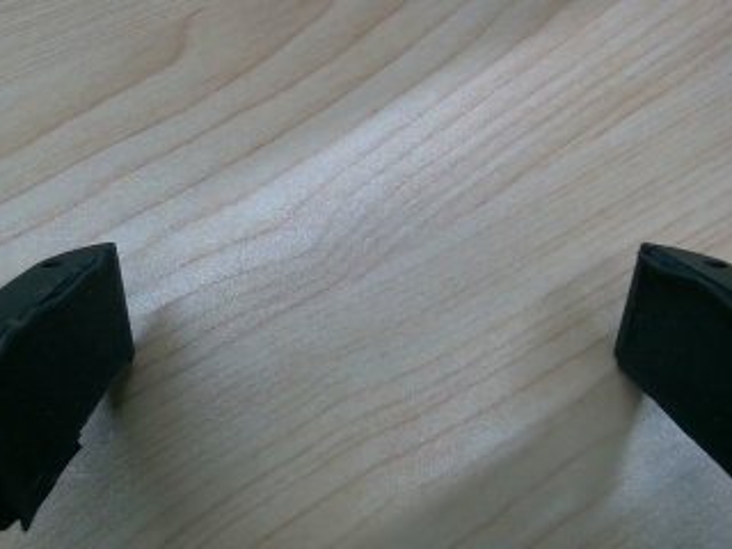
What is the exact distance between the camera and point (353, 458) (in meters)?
0.089

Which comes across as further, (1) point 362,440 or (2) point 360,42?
(2) point 360,42

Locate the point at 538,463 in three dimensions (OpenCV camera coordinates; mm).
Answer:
(31, 34, 91)

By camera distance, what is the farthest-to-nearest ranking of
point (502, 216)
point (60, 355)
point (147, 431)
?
point (502, 216)
point (147, 431)
point (60, 355)

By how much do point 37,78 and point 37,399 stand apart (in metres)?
0.090

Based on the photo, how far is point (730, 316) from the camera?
0.067 meters

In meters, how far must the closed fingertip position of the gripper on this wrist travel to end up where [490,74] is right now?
0.062

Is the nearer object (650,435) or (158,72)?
(650,435)

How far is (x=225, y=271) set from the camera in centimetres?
9.9

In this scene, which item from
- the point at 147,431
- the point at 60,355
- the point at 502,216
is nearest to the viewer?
the point at 60,355

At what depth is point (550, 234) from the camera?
108 mm

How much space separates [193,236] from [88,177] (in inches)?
1.11

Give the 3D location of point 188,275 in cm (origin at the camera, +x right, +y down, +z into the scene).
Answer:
(-3.6, 0.0, 9.8)

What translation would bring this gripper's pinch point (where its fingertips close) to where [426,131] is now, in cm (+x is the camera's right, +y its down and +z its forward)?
(1.0, -3.9, 0.2)

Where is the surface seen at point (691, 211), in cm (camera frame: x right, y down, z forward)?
(7.2, -1.4, 11.3)

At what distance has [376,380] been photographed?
0.094 m

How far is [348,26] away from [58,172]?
0.255 ft

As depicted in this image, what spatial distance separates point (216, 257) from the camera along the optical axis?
0.328ft

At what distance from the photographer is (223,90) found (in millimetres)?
115

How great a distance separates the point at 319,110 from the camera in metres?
0.115

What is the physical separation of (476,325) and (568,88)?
0.066 m

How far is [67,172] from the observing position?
104 millimetres

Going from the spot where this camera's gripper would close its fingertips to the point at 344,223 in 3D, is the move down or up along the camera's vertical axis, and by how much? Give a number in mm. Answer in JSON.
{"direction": "up", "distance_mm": 17}

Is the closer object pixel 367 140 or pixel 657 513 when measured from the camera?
pixel 657 513

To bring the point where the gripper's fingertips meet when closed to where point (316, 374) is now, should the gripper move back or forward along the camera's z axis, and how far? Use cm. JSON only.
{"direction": "back", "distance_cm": 2.0}

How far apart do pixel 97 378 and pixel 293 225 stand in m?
0.048

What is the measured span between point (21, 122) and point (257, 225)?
6.1 centimetres
